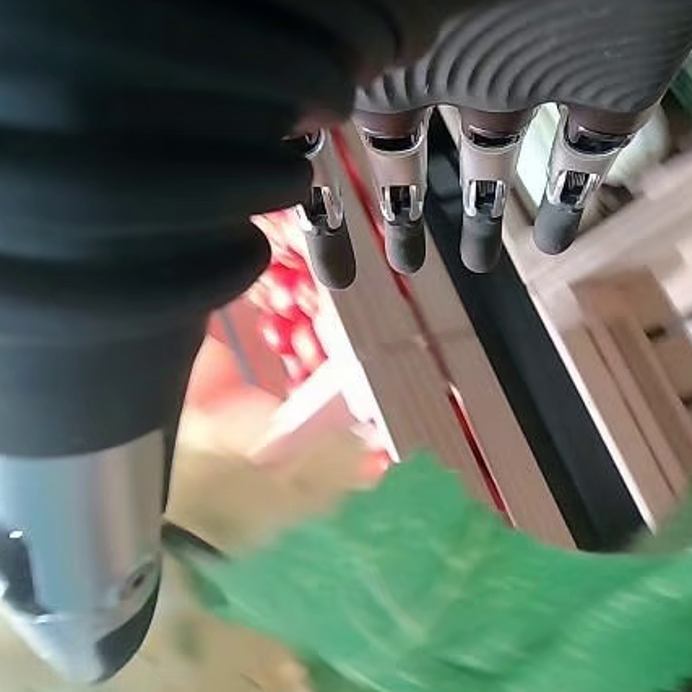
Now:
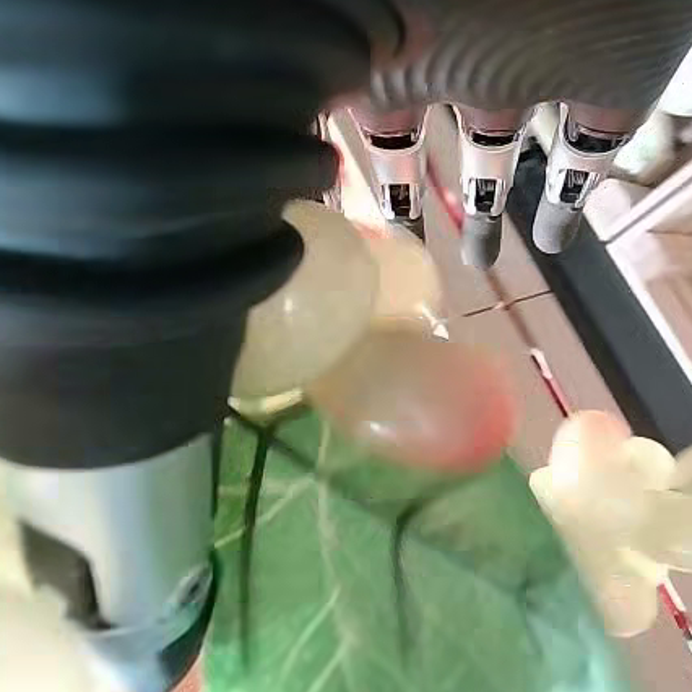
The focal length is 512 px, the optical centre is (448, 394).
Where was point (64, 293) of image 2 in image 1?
on the gripper
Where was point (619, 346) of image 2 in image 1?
[538, 388]
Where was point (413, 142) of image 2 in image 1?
on the gripper
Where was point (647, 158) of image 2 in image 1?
hidden
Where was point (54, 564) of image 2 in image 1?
on the gripper
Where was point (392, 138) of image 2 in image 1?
on the gripper
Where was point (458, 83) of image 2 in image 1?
on the gripper
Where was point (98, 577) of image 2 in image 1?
on the gripper
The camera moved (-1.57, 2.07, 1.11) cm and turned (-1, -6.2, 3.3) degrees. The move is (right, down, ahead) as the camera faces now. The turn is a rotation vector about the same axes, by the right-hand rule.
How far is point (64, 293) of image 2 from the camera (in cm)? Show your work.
Match in image 1: it moves with the camera, so can't triangulate
Estimated depth ≈ 4.7 cm
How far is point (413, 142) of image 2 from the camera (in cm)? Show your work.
Match in image 1: it moves with the camera, so can't triangulate
Estimated depth ≈ 14.1 cm
